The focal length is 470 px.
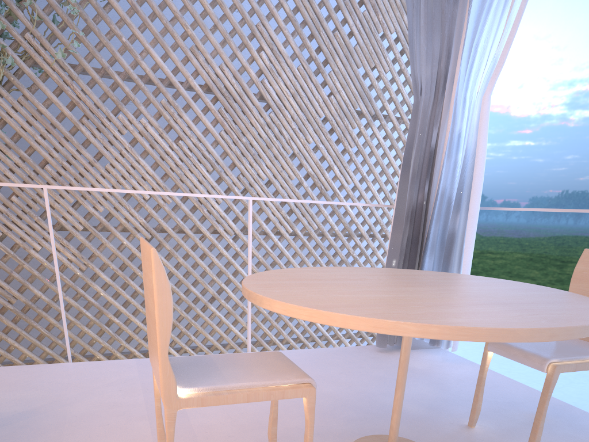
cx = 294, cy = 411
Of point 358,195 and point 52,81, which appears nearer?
point 52,81

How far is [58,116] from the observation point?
248 centimetres

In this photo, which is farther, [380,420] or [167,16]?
[167,16]

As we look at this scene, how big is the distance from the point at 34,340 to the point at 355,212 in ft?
10.4

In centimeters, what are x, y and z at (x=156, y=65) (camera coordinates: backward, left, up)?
(-259, 76, 189)

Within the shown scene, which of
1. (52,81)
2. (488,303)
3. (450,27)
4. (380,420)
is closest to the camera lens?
(488,303)

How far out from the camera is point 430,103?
1425 millimetres

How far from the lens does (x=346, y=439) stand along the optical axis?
104 cm

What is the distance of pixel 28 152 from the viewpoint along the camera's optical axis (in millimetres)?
2477

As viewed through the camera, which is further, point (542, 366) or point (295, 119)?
point (295, 119)

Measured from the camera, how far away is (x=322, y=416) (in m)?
1.15

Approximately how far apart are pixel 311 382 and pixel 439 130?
118 cm

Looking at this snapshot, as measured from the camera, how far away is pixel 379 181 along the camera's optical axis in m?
3.39

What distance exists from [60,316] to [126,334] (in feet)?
4.69

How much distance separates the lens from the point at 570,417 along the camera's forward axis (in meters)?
1.22

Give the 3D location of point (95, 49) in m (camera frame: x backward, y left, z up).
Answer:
(-2.40, 1.01, 1.84)

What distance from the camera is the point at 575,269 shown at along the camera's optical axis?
3.50ft

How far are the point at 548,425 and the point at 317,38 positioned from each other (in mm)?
2882

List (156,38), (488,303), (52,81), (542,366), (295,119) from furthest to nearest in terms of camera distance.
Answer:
(52,81)
(295,119)
(156,38)
(542,366)
(488,303)

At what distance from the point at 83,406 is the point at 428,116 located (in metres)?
1.31

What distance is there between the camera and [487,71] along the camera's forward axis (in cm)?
129

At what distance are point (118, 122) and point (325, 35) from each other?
54.3 inches

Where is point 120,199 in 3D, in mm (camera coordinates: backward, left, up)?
(-2694, 990, 1206)
